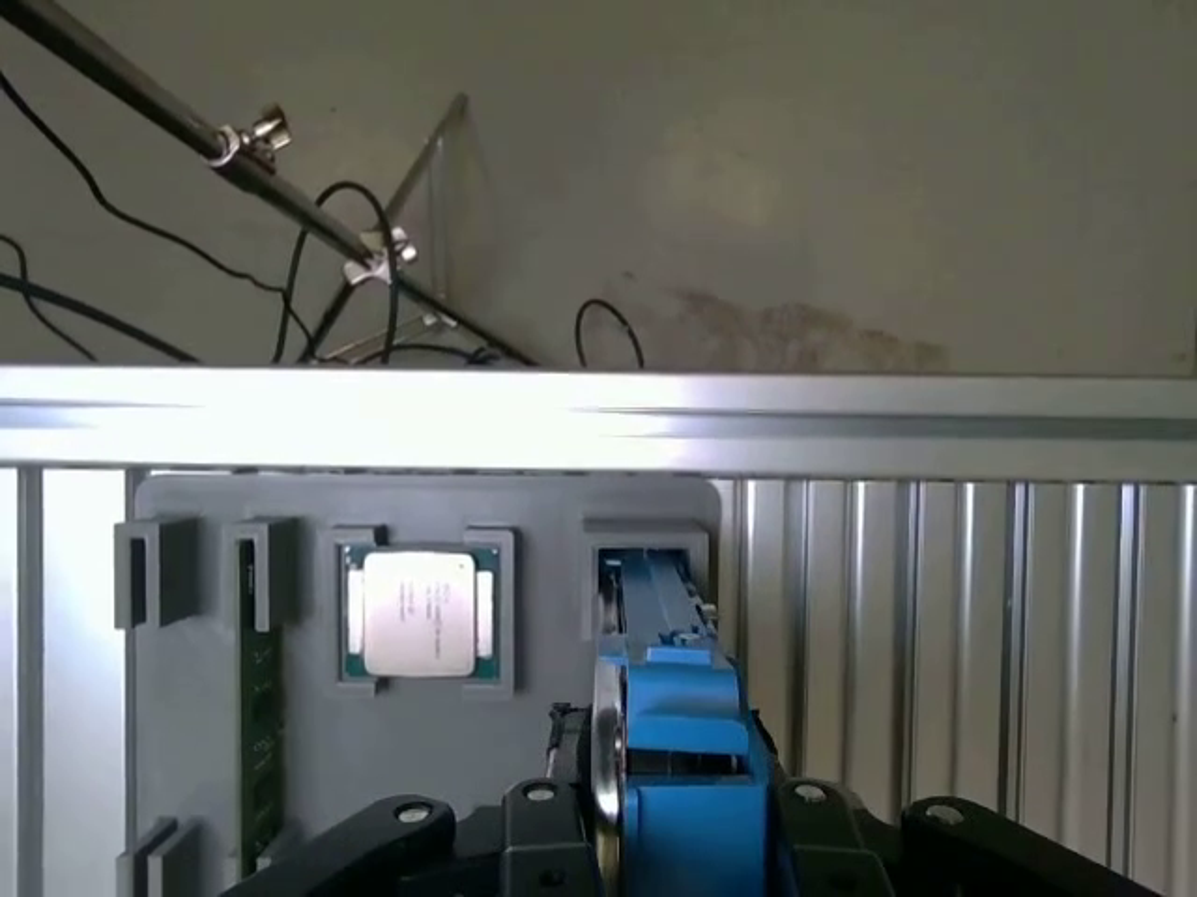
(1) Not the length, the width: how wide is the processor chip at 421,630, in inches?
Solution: Around 1.5 inches
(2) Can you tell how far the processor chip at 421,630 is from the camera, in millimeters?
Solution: Around 247 millimeters
